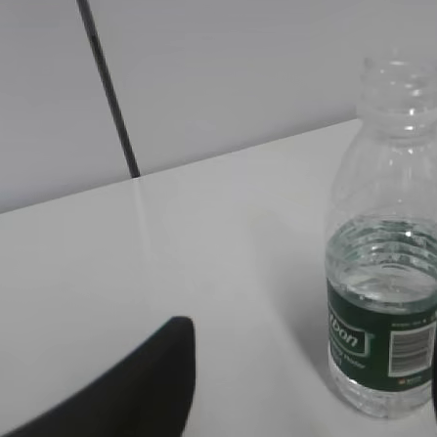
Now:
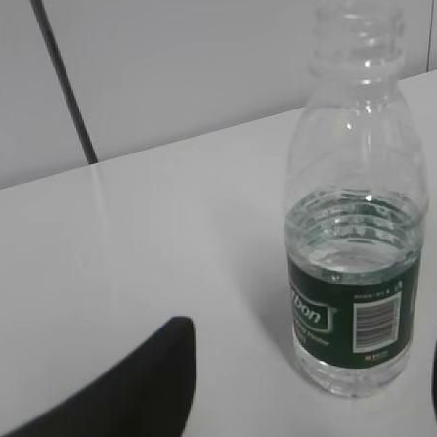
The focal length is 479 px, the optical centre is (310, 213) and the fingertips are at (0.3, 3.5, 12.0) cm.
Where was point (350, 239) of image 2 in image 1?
[385, 265]
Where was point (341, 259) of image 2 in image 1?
[377, 286]
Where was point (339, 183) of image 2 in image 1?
[378, 212]
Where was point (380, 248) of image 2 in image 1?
[416, 277]
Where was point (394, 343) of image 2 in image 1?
[428, 369]
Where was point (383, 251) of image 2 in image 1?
[419, 280]
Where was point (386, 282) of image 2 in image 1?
[423, 311]
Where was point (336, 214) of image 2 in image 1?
[373, 241]
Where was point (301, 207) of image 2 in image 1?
[341, 234]
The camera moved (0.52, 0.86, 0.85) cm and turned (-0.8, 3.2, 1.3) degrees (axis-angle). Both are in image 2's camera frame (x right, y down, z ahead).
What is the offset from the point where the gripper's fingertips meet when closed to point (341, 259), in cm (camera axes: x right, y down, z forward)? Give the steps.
In image 1: (377, 286)
Lens distortion: small
Corrected for the turn = (377, 286) rotated by (0.8, -3.2, -1.3) degrees = (351, 278)
Disparity in y = 278 − 259 = 19 px
Pixels from centre = 278 − 213 = 65 px
Depth = (focal length × move down − pixels from centre × move ahead) / disparity = (479 × 0.86 − 65 × 0.85) / 19 = (411.94 − 55.25) / 19 = 356.69 / 19 = 18.8 cm
Right of the camera = (x − centre x) × depth / focal length = (341 − 310) × 18.8 / 479 = 1.2 cm
Down from the camera = (y − centre y) × depth / focal length = (259 − 213) × 18.8 / 479 = 1.8 cm
Offset = (right, down, depth) − fingertips = (1.2, 1.8, 18.8) − (0.3, 3.5, 12.0) = (0.9, -1.7, 6.8) cm
Between the fingers? no
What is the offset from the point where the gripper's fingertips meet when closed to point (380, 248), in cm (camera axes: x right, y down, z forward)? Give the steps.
In image 1: (416, 277)
Lens distortion: small
Corrected for the turn = (416, 277) rotated by (0.8, -3.2, -1.3) degrees = (389, 267)
Disparity in y = 267 − 248 = 19 px
Pixels from centre = 267 − 213 = 54 px
Depth = (focal length × move down − pixels from centre × move ahead) / disparity = (479 × 0.86 − 54 × 0.85) / 19 = (411.94 − 45.9) / 19 = 366.04 / 19 = 19.3 cm
Right of the camera = (x − centre x) × depth / focal length = (380 − 310) × 19.3 / 479 = 2.8 cm
Down from the camera = (y − centre y) × depth / focal length = (248 − 213) × 19.3 / 479 = 1.4 cm
Offset = (right, down, depth) − fingertips = (2.8, 1.4, 19.3) − (0.3, 3.5, 12.0) = (2.5, -2.1, 7.3) cm
Between the fingers? no
